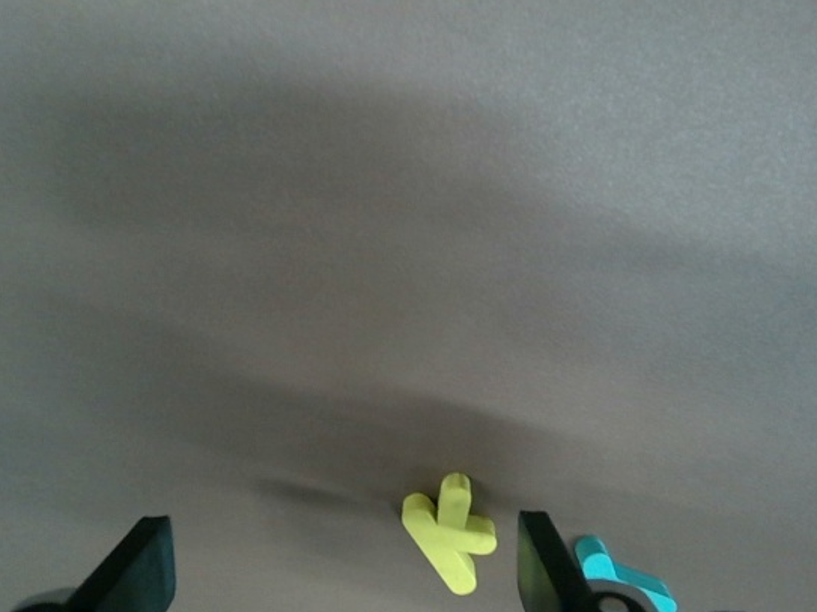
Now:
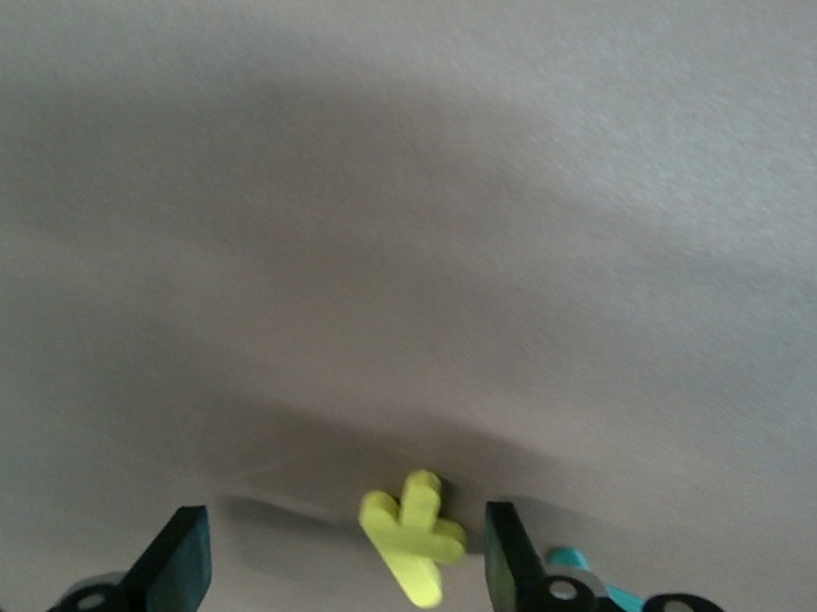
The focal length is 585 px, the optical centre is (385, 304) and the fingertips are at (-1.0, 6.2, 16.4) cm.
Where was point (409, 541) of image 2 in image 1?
[445, 536]
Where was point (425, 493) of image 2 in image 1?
[458, 494]
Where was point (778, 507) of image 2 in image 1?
[781, 492]
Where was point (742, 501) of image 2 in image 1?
[747, 487]
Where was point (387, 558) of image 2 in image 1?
[426, 551]
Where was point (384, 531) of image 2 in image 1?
[422, 528]
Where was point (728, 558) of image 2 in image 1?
[738, 539]
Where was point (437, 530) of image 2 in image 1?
[470, 524]
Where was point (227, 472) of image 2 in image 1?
[261, 458]
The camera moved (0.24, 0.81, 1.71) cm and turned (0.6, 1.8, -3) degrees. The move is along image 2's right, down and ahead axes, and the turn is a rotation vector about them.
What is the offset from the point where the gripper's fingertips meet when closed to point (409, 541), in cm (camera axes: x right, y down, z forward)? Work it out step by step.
Same point in image 1: (445, 536)
Lens distortion: small
Without the rotation = (445, 536) rotated by (-0.6, -1.8, 3) degrees = (414, 545)
Shift in x = 414 − 409 = 5 px, too small to triangulate
Depth ≈ 14.8 cm
Right of the camera = (x − centre x) × depth ÷ focal length = (409 − 385) × 14.8 ÷ 585 = 0.6 cm
Down from the camera = (y − centre y) × depth ÷ focal length = (541 − 304) × 14.8 ÷ 585 = 6.0 cm
From the fingertips = (right, down, depth) − fingertips = (0.6, 6.0, 14.8) − (-1.0, 6.2, 16.4) = (1.6, -0.2, -1.6) cm
Between the fingers? yes
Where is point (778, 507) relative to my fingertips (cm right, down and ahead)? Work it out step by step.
Same point in image 1: (781, 492)
Lens distortion: small
Without the rotation = (781, 492) rotated by (-0.6, -1.8, 3) degrees = (746, 515)
Shift in x = 746 − 778 = -32 px
Pixels from centre = 746 − 385 = 361 px
Depth = (focal length × move right − pixels from centre × move ahead) ÷ shift = (585 × 0.24 − 361 × 1.71) ÷ (-32) = (140.4 − 617.31) ÷ (-32) = -476.91 ÷ (-32) = 14.9 cm
Right of the camera = (x − centre x) × depth ÷ focal length = (778 − 385) × 14.9 ÷ 585 = 10.0 cm
Down from the camera = (y − centre y) × depth ÷ focal length = (507 − 304) × 14.9 ÷ 585 = 5.2 cm
From the fingertips = (right, down, depth) − fingertips = (10.0, 5.2, 14.9) − (-1.0, 6.2, 16.4) = (11.0, -1.0, -1.5) cm
Between the fingers? no
